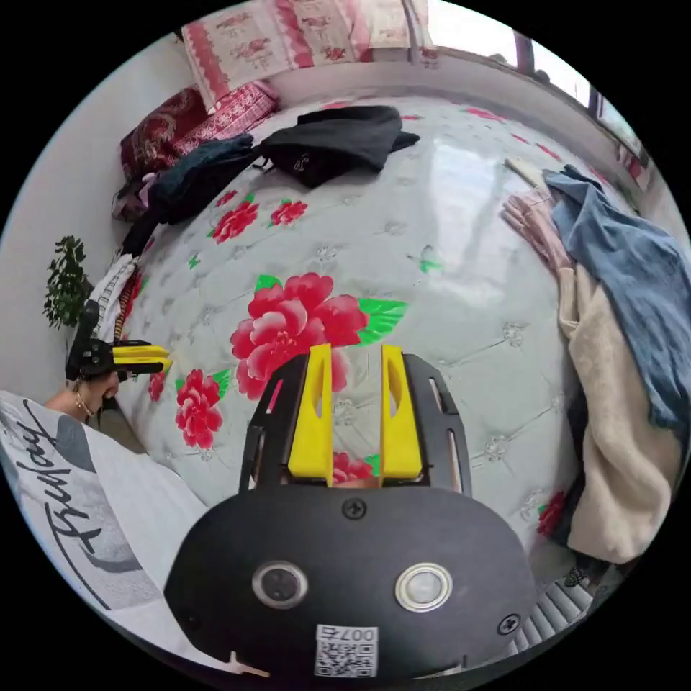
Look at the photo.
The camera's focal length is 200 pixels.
How far into the scene is the quilted floral bed cover at pixel 445,238, counting from the camera? Answer: 11.3 inches
Relative to the camera, is the spot at pixel 178,383 nearer than the spot at pixel 508,370? Answer: no
How far apart are the quilted floral bed cover at pixel 445,238 and the spot at pixel 168,345 in real space, point to point? Answer: 24.4 inches
the spot at pixel 340,234 further than 7.8 inches from cam Answer: yes
am i right that the spot at pixel 429,332 is further from camera than the spot at pixel 168,345 Answer: no
The spot at pixel 503,430 is how far from the camera? Answer: 8.1 inches
Under 4 inches from the camera, the spot at pixel 510,421? Answer: no
